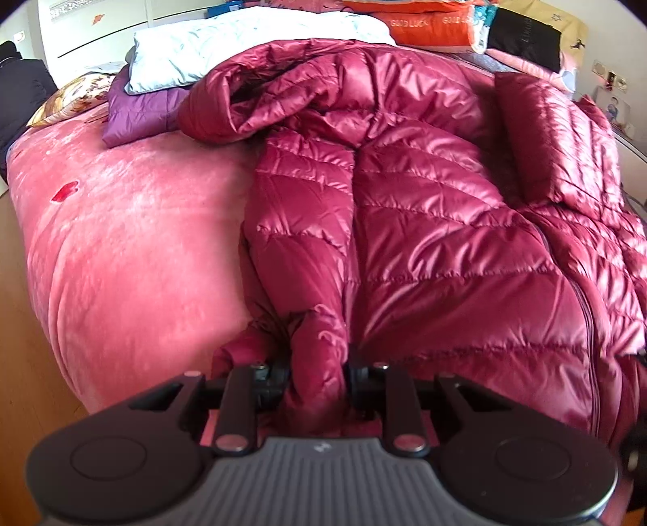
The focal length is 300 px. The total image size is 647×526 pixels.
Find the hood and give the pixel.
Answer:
(251,93)

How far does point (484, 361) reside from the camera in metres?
0.122

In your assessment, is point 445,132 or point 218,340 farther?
point 445,132

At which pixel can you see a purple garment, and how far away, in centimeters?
(137,117), 28.0 centimeters

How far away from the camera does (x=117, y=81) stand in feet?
0.947

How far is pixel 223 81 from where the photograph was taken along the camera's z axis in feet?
0.623

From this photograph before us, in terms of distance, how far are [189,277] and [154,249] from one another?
0.043 m

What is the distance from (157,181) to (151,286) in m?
0.130

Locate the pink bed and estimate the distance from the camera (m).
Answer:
[121,251], 0.186 m

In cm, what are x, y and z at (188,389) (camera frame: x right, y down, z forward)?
(-3.9, 3.0, 7.7)

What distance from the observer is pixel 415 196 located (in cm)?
18.9

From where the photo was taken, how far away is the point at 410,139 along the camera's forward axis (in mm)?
222

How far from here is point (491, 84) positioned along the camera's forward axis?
0.231 meters

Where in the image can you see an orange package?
[425, 20]

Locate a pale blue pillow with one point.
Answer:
(227, 48)

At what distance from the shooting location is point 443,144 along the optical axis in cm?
22.6

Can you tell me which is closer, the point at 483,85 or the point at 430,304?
the point at 430,304

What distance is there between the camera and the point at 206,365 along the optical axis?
14.1 centimetres

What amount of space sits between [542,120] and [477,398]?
26.3 centimetres

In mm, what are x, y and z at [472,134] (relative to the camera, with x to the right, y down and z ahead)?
(146, -146, 240)

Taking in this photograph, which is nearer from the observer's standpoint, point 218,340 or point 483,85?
point 218,340

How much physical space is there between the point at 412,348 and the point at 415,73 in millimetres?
243
